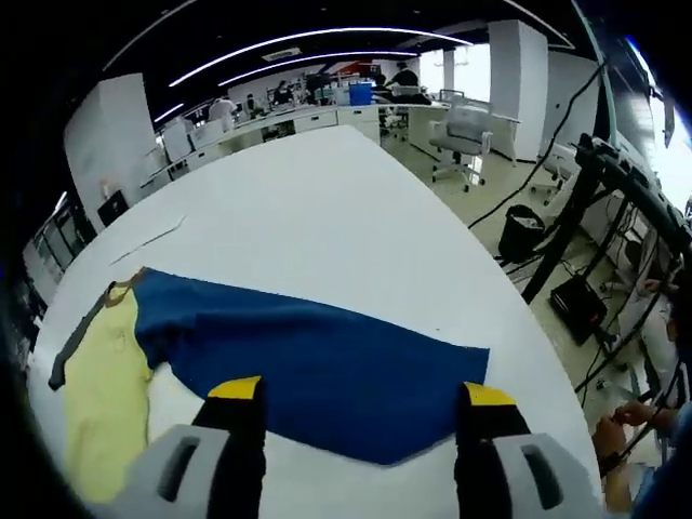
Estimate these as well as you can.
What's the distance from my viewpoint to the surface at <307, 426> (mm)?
The depth is 120 mm.

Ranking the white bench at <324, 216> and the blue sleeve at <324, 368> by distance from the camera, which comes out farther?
Probably the white bench.

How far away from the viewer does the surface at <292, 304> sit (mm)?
Around 182 mm.

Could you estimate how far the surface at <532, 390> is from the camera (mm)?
That's 115 mm.

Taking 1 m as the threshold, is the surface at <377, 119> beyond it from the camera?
Yes.

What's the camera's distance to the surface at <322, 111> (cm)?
Its depth is about 172.4 cm.

